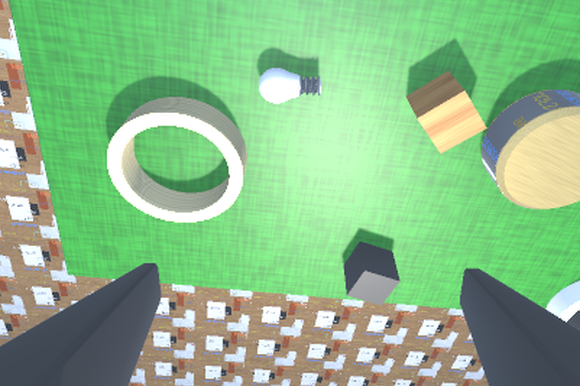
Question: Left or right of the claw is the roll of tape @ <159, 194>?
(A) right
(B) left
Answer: B

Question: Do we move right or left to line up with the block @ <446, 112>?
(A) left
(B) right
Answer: B

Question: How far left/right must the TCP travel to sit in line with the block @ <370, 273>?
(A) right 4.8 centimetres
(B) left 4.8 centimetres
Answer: A

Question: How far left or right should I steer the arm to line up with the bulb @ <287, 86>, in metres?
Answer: left 0.016 metres

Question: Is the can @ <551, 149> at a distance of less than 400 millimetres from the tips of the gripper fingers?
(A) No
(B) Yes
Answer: B

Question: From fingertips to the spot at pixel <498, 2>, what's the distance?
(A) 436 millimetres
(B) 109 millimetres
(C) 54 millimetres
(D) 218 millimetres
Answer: D

